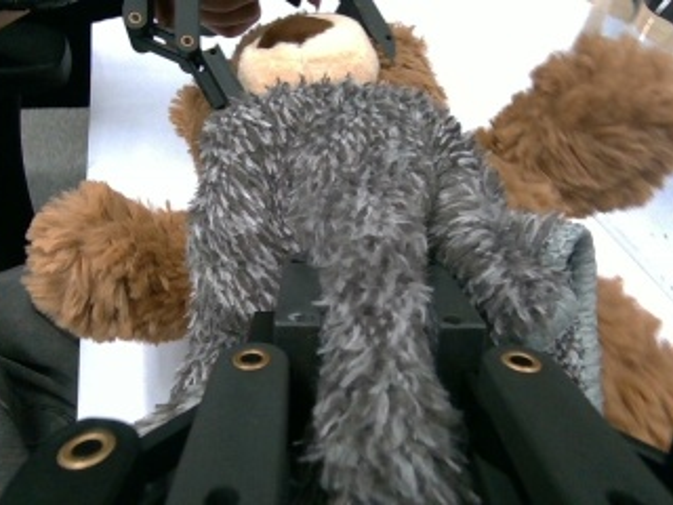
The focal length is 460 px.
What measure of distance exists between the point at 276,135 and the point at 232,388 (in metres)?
0.072

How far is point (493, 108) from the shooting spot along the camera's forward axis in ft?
1.195

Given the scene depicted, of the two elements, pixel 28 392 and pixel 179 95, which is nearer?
pixel 179 95

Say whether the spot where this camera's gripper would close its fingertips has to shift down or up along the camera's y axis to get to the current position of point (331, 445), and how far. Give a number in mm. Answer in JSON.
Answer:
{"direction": "down", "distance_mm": 21}

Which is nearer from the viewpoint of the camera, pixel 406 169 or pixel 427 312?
pixel 427 312

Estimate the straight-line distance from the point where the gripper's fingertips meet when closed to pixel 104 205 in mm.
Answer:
98

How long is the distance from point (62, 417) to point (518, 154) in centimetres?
32.8

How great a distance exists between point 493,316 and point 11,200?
0.504 metres

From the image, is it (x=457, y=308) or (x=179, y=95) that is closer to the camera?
(x=457, y=308)

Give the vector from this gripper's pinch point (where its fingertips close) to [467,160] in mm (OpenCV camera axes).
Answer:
(30, -30, 5)

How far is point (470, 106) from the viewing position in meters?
0.366

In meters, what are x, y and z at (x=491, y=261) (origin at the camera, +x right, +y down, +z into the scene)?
(0.031, 0.002, 0.092)

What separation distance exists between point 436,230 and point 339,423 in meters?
0.048

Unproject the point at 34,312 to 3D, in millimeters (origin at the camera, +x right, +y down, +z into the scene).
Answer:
(-218, 43, 317)

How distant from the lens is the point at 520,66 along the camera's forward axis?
406mm

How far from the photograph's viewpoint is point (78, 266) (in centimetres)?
14.9

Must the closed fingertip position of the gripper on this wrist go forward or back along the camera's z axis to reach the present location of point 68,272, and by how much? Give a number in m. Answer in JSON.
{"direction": "forward", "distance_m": 0.036}

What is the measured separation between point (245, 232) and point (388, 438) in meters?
0.053

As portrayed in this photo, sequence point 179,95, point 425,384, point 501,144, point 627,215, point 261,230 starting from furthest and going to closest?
point 627,215 > point 179,95 > point 501,144 > point 261,230 > point 425,384

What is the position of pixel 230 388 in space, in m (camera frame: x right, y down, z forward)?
(-0.015, 0.019, 0.064)

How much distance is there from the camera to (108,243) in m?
0.152

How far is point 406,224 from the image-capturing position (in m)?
0.089

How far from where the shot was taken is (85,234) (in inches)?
5.93

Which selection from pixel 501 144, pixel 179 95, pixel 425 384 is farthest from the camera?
pixel 179 95

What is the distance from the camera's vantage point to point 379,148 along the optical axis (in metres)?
0.107

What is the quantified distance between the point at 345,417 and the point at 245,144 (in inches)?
2.88

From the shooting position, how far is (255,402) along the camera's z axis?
62mm
